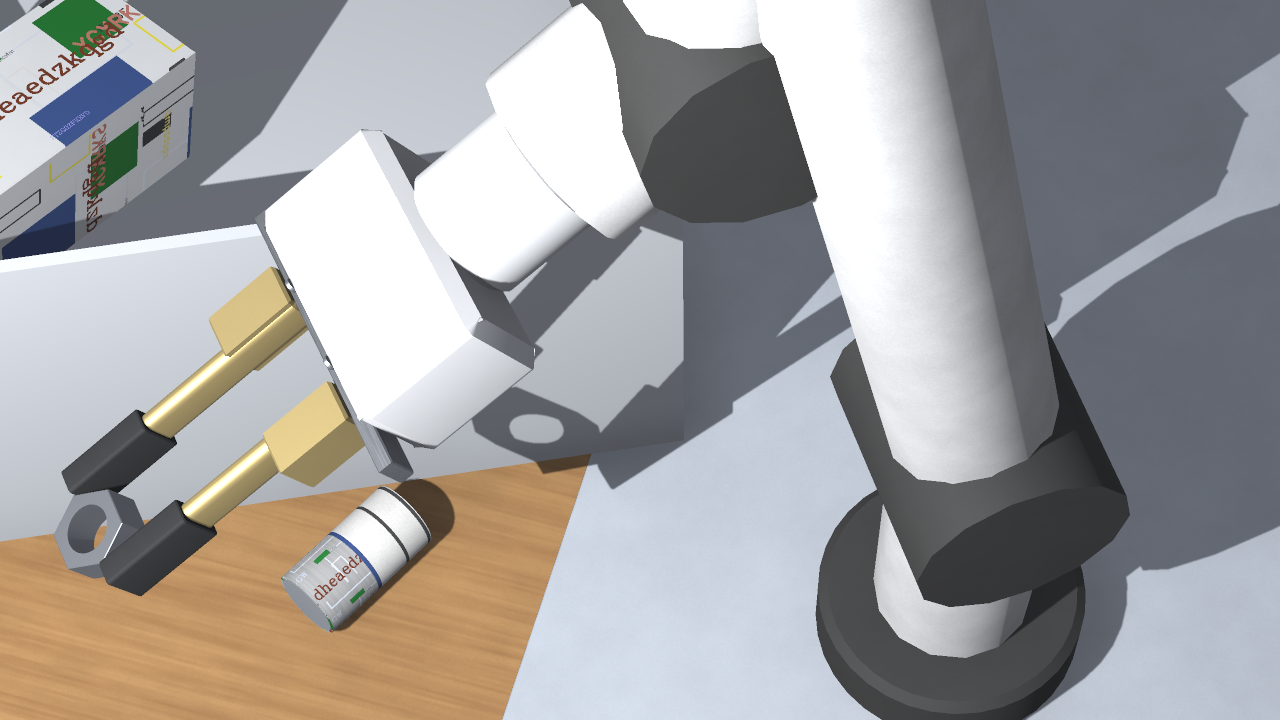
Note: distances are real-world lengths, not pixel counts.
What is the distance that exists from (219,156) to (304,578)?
0.249 meters

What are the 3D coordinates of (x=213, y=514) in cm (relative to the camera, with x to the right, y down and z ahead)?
(-13.9, 5.1, 94.8)

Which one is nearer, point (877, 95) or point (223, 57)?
point (877, 95)

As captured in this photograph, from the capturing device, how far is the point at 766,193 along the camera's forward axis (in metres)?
0.908

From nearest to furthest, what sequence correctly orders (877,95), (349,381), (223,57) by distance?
(877,95), (349,381), (223,57)

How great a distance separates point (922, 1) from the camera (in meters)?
0.803

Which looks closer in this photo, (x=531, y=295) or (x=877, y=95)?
(x=877, y=95)

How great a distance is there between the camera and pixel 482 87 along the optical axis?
1.422 meters

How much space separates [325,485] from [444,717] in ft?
0.407

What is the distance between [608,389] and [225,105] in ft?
0.901

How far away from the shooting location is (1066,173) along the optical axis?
4.576 feet

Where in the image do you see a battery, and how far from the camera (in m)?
[356, 558], 1.263 m

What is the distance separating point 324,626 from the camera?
4.175 feet

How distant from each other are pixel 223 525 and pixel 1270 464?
0.474 meters

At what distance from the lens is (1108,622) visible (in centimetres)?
127.8

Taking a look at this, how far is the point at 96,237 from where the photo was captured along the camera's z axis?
138.2 cm

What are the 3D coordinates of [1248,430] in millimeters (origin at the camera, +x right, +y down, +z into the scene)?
(278, 32, 1324)

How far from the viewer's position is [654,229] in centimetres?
116.6
